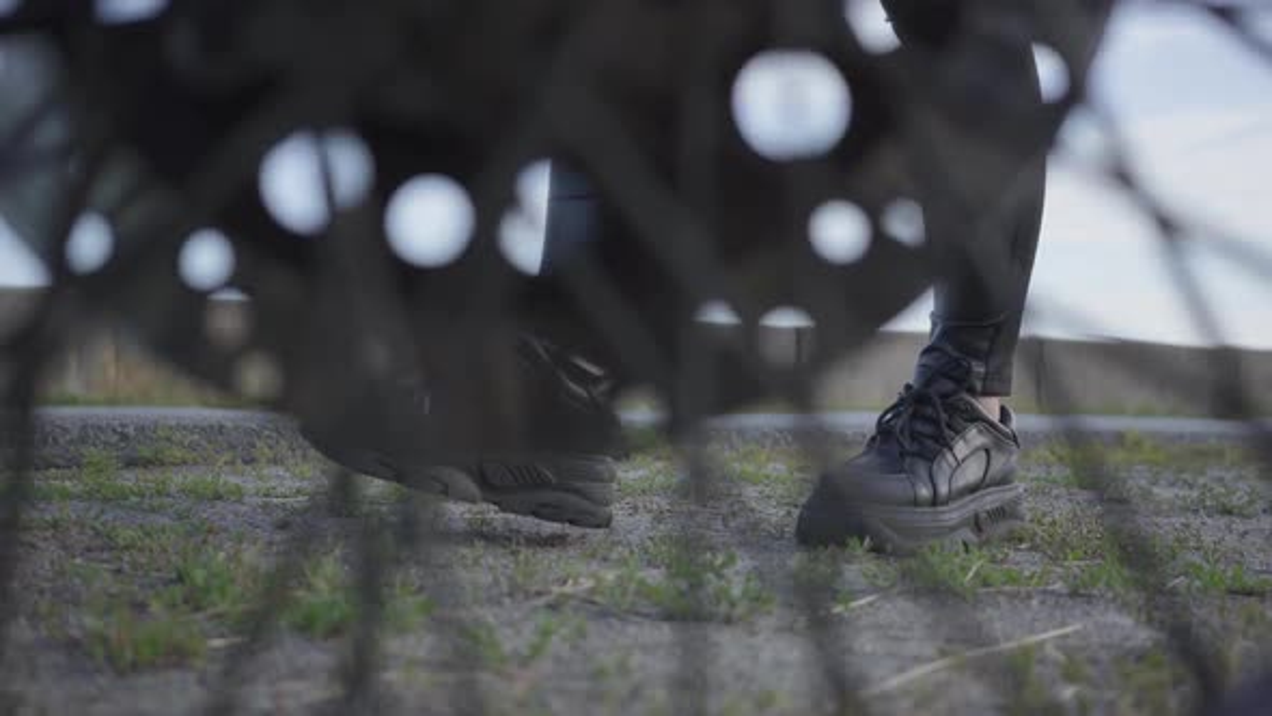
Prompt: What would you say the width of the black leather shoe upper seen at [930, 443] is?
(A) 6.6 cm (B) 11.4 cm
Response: B

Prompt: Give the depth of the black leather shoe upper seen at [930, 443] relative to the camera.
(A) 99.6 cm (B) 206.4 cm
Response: B

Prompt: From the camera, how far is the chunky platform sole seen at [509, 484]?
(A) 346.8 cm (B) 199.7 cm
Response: B

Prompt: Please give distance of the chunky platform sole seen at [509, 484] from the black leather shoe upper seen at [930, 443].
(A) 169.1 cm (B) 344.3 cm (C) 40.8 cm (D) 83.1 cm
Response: C

